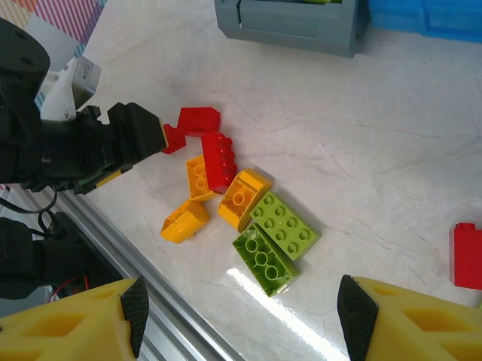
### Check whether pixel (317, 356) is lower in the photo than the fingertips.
yes

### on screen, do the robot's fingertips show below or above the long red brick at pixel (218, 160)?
below

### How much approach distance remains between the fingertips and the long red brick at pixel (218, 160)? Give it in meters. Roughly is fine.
0.22 meters

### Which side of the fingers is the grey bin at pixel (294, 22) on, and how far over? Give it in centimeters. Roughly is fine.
5 centimeters right

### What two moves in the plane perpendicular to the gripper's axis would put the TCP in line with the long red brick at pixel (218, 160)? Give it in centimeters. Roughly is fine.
2 centimeters left, 5 centimeters down

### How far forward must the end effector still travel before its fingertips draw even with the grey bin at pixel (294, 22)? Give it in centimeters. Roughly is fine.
24 centimeters

